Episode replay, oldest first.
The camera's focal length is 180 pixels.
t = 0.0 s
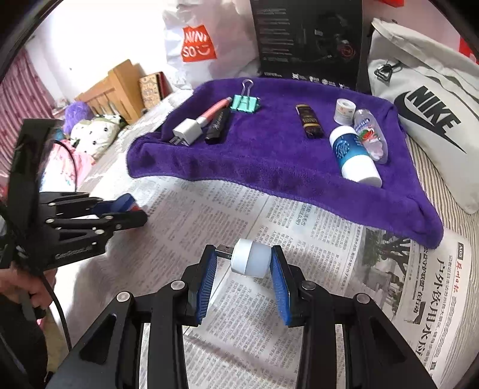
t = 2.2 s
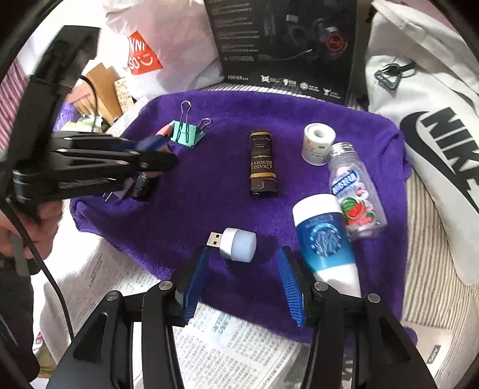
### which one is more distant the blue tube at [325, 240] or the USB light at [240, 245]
USB light

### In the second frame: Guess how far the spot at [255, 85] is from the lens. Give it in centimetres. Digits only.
26.2

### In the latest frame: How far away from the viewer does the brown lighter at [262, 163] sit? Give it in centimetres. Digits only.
16.4

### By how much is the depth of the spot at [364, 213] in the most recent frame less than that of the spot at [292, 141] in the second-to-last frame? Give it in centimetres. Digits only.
10.9

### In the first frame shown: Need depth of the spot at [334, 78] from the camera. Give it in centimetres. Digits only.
26.7

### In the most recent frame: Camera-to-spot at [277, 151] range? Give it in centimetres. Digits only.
18.1

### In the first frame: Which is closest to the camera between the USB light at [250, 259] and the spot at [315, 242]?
USB light at [250, 259]

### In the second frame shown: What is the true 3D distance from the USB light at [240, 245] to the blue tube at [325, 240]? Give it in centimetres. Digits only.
5.5

